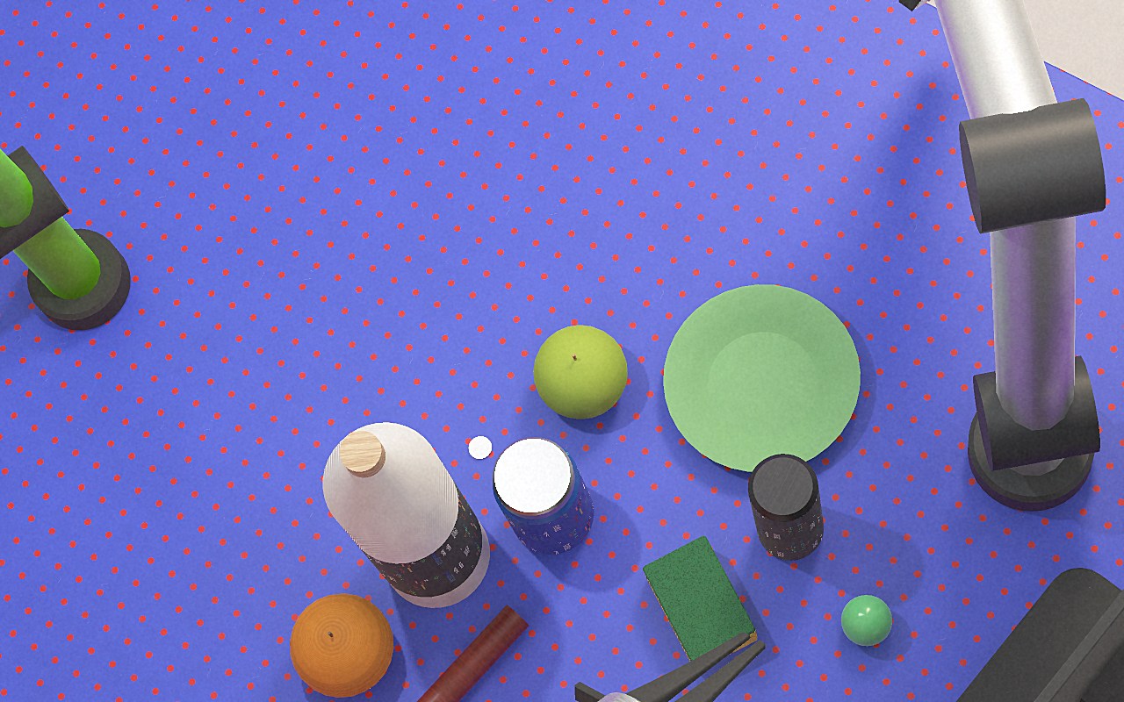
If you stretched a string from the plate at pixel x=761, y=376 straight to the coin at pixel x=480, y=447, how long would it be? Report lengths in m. 0.24
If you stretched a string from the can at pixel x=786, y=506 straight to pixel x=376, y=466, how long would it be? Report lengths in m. 0.33
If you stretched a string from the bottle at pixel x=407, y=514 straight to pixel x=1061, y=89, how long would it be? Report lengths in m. 0.69
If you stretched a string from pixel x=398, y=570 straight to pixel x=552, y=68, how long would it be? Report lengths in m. 0.50
